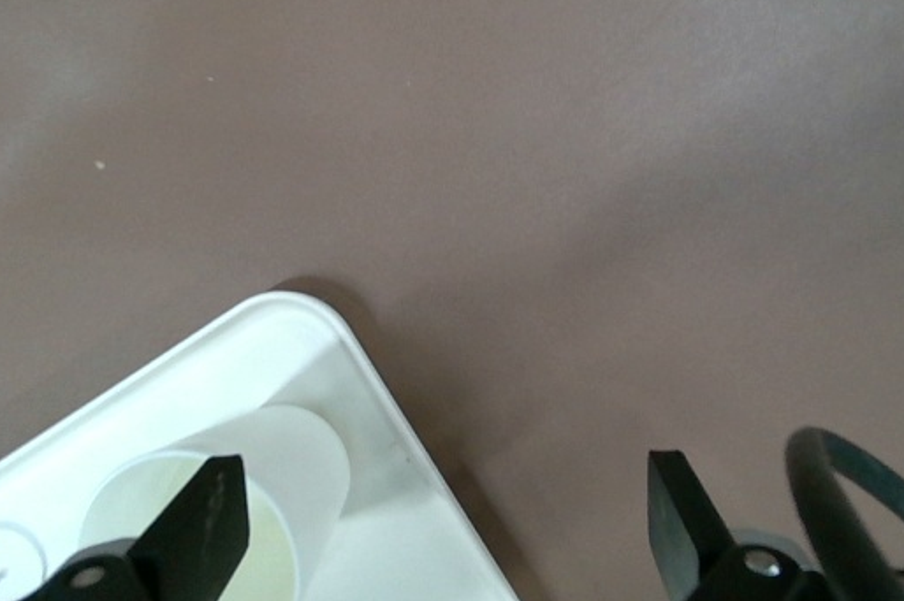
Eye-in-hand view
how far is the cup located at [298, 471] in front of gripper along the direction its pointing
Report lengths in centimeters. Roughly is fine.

8 cm in the pointing direction.

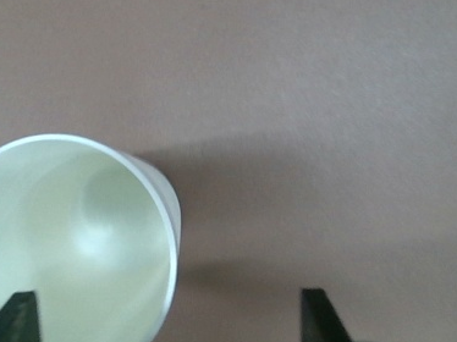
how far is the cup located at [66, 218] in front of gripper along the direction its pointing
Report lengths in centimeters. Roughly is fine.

5 cm in the pointing direction.

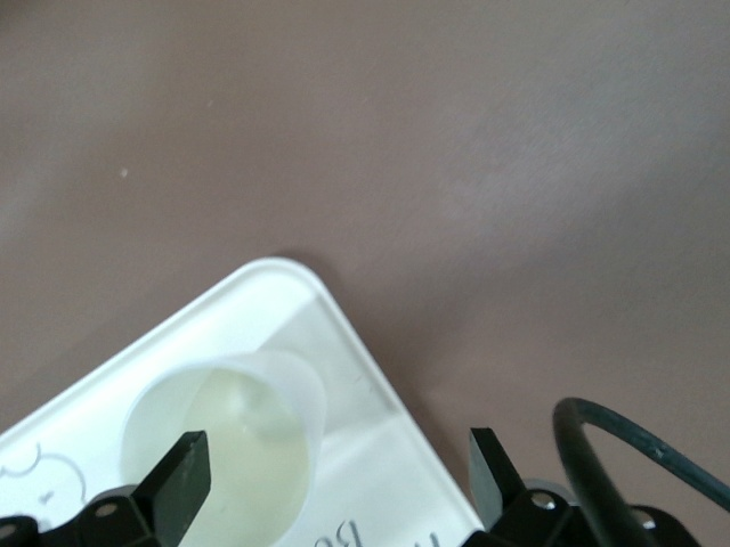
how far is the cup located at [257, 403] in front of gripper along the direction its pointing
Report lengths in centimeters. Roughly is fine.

8 cm in the pointing direction.

